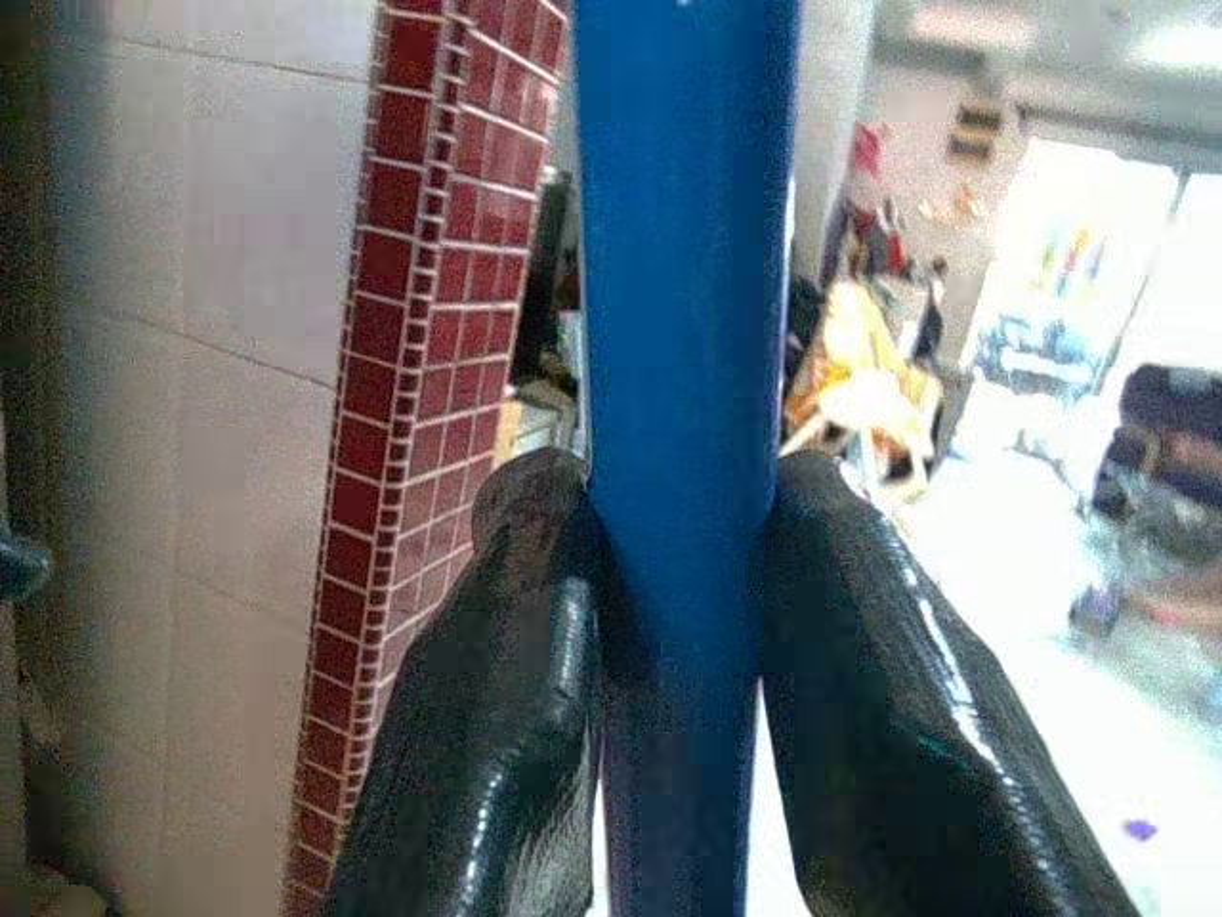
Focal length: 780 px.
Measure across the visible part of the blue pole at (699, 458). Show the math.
True size ≈ 1.8 cm
Endpoints: (594, 458), (776, 458)
Size in the image = 776 - 594 = 182 px
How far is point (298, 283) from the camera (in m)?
0.655
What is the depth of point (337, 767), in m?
0.726
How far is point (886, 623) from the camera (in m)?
0.063
